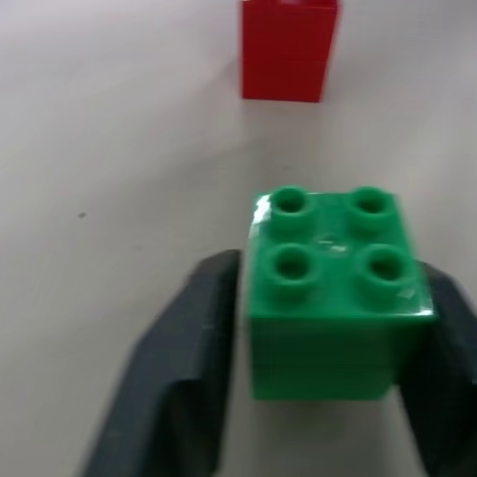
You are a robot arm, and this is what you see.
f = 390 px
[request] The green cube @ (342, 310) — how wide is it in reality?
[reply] 3.3 cm.
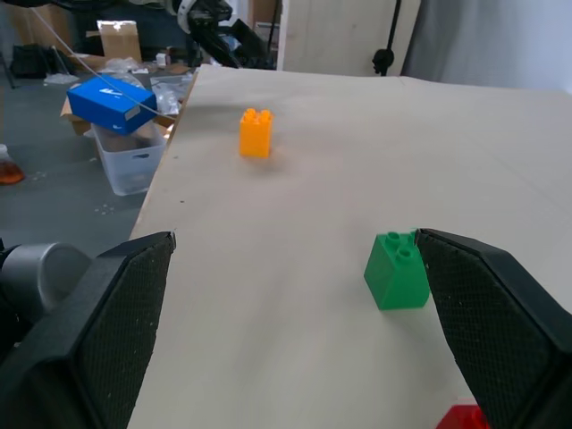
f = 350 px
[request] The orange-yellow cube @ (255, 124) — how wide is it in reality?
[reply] 3.2 cm.
